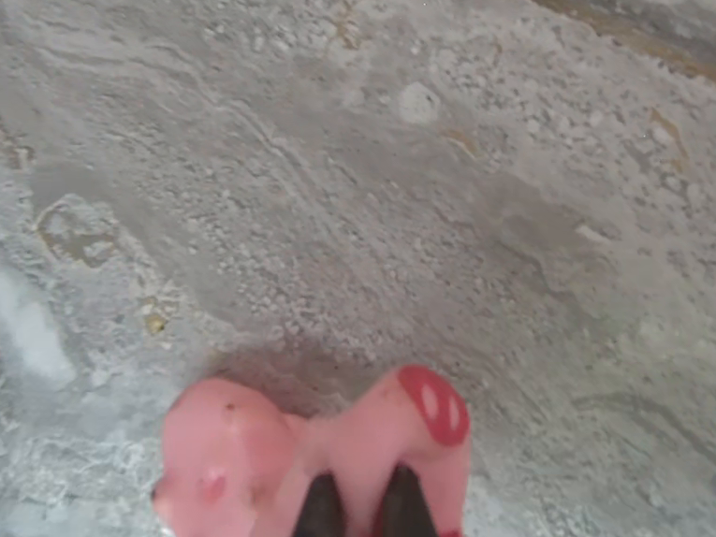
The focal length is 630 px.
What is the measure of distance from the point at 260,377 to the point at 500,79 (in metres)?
0.094

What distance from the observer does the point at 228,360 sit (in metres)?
0.166

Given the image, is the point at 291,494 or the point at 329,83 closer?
the point at 291,494

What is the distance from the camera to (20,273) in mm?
168

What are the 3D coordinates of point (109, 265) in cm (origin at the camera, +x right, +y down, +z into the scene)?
(-6.5, -0.2, 16.6)

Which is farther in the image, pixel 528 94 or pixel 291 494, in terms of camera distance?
pixel 528 94

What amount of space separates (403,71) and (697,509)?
0.122 meters

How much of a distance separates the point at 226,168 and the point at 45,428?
7.7 centimetres

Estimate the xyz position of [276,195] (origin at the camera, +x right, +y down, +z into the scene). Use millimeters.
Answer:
(-21, -18, 163)

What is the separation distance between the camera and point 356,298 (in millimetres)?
164

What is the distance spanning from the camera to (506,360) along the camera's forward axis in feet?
0.533

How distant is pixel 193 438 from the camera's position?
14.4 centimetres

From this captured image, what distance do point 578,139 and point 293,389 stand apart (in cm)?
9.3

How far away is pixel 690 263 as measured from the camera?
0.159 metres

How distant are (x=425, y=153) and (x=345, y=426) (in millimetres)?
78

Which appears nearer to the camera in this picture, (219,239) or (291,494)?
(291,494)

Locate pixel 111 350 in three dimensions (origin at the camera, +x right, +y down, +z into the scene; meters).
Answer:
(-0.063, 0.018, 0.168)

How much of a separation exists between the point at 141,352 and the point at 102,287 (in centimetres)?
1.9

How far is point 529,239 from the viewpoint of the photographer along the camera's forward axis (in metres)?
0.160

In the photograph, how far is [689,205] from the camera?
0.157 metres

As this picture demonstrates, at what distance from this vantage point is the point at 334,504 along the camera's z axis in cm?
9.4
